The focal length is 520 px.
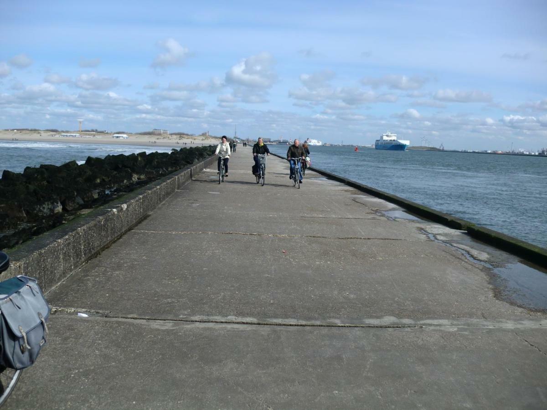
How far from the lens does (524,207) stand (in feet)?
83.2

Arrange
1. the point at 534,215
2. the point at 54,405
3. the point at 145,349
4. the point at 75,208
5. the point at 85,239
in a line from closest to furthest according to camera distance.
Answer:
the point at 54,405
the point at 145,349
the point at 85,239
the point at 75,208
the point at 534,215

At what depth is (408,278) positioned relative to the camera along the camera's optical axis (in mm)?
5996

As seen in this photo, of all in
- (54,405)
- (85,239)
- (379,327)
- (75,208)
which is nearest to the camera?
(54,405)

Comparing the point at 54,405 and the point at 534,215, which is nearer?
the point at 54,405

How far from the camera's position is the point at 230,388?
125 inches

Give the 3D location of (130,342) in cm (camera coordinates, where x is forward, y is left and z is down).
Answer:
(380, 104, 100)

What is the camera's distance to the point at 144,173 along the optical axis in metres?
21.0

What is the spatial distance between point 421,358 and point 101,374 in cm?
219

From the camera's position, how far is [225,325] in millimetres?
4215

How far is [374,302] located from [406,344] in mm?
1021

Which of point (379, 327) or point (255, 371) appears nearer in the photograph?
point (255, 371)

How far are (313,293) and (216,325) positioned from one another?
1.35 metres

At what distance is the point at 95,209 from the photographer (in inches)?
294

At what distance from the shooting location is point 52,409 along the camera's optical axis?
2871mm

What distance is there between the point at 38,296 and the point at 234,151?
57.6 m

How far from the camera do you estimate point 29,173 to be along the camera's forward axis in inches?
593

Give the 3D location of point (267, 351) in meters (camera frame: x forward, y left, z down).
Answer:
(3.72, 0.04, 1.05)

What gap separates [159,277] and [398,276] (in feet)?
8.92

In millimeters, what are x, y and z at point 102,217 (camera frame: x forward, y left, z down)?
(6750, 2218, 162)

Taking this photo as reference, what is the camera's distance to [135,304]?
15.2 feet

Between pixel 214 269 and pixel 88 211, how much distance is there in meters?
2.95
